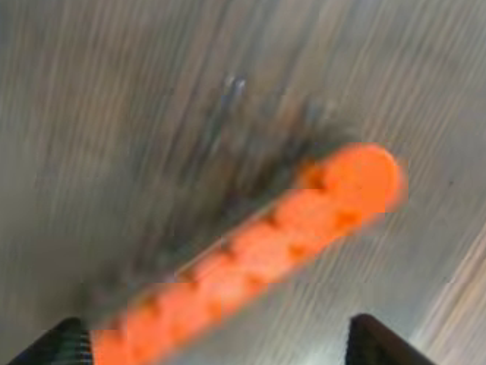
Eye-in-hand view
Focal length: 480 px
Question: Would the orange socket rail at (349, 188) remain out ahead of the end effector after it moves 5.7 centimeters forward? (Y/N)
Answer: N

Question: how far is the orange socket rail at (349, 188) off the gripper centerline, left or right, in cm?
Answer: Right: 3.3 centimeters

